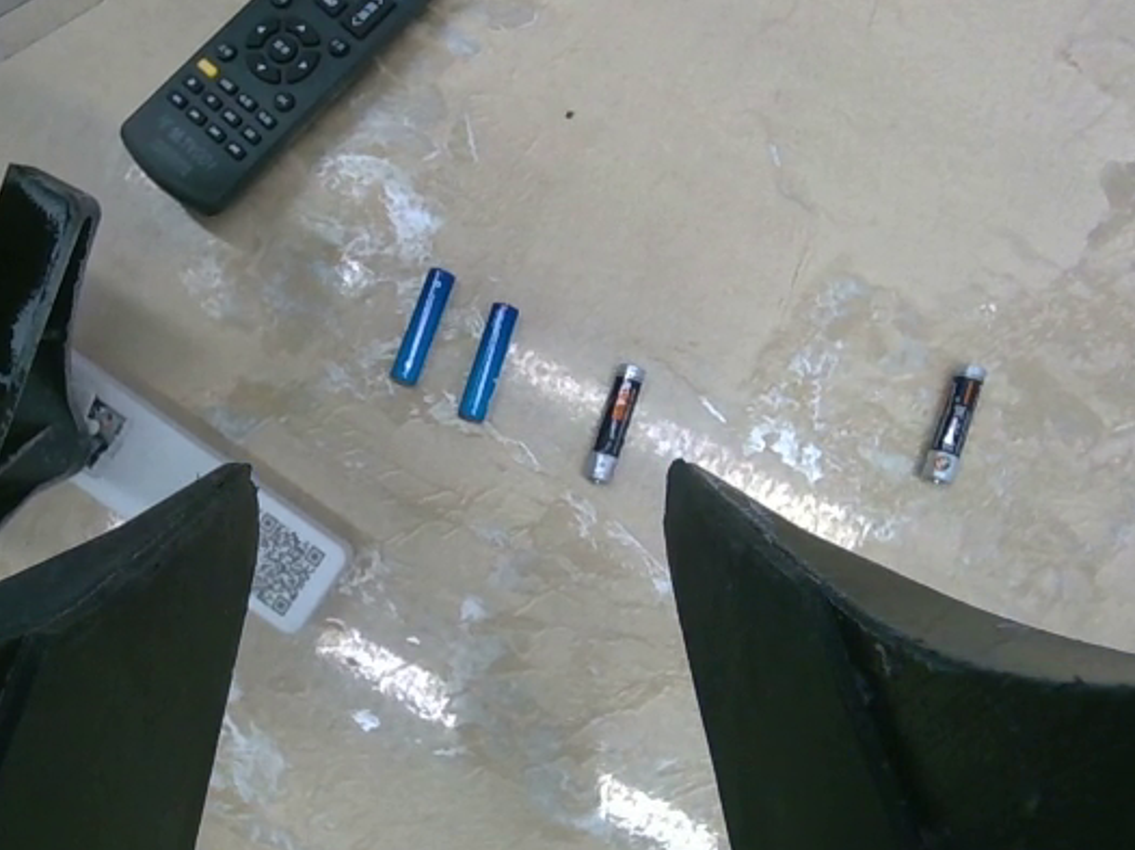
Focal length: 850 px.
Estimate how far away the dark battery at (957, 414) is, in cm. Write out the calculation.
Physical span: about 4.3 cm
Edge pixels: (937, 483), (972, 367)
Apparent span = sqrt((972 - 937)^2 + (483 - 367)^2) = 121 px
Depth = focal length * physical span / apparent span = 850 * 4.3 / 121 = 30.2 cm
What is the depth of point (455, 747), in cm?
29.7
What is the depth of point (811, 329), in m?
0.31
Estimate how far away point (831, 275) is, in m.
0.31
